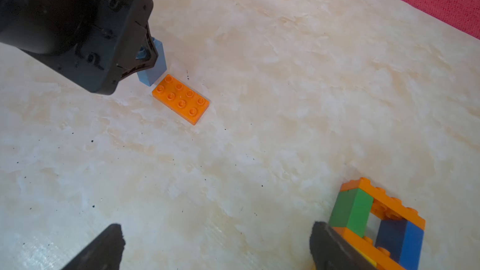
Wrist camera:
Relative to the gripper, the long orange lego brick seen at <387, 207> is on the right.
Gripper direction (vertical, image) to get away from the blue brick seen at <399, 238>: up.
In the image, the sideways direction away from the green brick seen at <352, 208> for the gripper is left.
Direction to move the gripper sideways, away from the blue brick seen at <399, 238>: left.
